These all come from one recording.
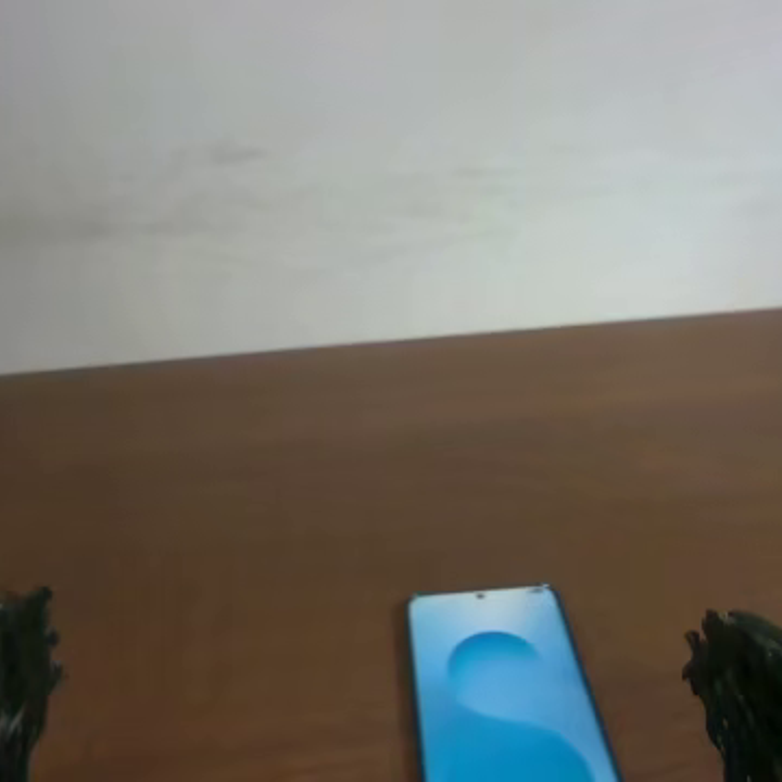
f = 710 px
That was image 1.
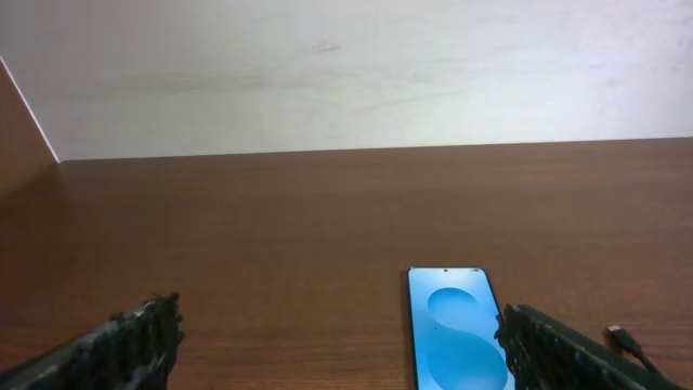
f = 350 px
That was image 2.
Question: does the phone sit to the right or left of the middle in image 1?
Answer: right

